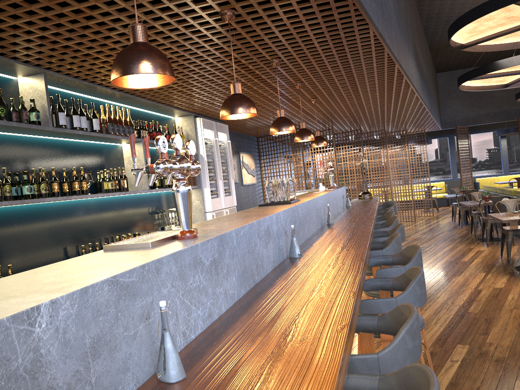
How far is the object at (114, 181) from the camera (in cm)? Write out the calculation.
Endpoints: (112, 168), (117, 191)
Actual size ≈ 24.5 cm
Size in pixels = sqrt((117 - 112)^2 + (191 - 168)^2) = 24 px
Focal length ≈ 450 px
Distance = focal length * actual size / size in pixels = 450 * 24.5 / 24 = 459.4 cm
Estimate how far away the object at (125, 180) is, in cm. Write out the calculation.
Endpoints: (123, 167), (126, 191)
Actual size ≈ 25.2 cm
Size in pixels = sqrt((126 - 123)^2 + (191 - 167)^2) = 24 px
Distance = focal length * actual size / size in pixels = 450 * 25.2 / 24 = 472.5 cm
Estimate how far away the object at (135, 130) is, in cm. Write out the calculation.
Endpoints: (135, 120), (137, 138)
Actual size ≈ 20.0 cm
Size in pixels = sqrt((137 - 135)^2 + (138 - 120)^2) = 18 px
Distance = focal length * actual size / size in pixels = 450 * 20.0 / 18 = 500.0 cm
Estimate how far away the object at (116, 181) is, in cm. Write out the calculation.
Endpoints: (115, 168), (117, 192)
Actual size ≈ 25.0 cm
Size in pixels = sqrt((117 - 115)^2 + (192 - 168)^2) = 24 px
Distance = focal length * actual size / size in pixels = 450 * 25.0 / 24 = 468.8 cm
